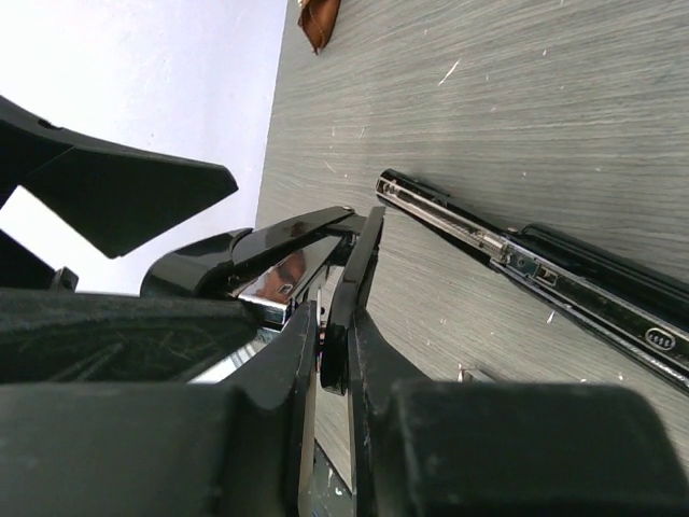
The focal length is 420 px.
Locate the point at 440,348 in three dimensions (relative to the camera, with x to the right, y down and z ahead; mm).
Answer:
(74, 61, 305)

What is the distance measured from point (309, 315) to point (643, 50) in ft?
0.668

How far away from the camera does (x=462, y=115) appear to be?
0.987 ft

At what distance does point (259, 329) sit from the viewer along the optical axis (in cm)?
13.5

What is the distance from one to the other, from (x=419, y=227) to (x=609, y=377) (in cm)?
17.1

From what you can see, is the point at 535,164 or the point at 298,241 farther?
the point at 535,164

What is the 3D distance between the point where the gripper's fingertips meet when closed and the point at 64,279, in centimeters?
12.9

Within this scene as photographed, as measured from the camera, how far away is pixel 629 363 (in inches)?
7.64

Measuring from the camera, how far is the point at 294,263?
0.536 ft

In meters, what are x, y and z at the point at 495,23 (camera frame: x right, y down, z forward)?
(0.105, -0.160, 0.279)

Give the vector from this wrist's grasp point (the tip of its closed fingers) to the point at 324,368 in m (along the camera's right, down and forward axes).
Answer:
(-0.002, 0.013, -0.026)

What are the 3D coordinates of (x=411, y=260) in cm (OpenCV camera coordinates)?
(5.9, -0.3, 34.1)

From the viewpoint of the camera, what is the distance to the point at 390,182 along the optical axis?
1.075 ft

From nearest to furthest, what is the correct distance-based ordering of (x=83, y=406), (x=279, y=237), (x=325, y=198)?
(x=83, y=406) → (x=279, y=237) → (x=325, y=198)

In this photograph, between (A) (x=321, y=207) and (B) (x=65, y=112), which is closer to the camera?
(A) (x=321, y=207)

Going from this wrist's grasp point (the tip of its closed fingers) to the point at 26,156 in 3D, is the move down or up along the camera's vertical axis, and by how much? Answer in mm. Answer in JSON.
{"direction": "up", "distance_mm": 62}

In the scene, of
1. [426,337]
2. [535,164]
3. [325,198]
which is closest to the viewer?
[535,164]

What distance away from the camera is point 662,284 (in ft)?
0.588

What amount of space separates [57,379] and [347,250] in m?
0.117

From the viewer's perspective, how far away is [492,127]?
27.6 centimetres

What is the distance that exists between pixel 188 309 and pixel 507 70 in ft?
0.823

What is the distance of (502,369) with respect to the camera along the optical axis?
0.256 metres

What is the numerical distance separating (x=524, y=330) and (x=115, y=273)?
65.8 cm

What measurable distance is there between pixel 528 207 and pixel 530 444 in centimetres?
24.2

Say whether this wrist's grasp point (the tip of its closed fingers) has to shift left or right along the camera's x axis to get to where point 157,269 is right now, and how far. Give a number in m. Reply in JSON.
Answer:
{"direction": "left", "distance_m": 0.058}

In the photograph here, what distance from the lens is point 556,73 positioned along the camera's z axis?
238mm

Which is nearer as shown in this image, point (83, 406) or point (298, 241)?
point (83, 406)
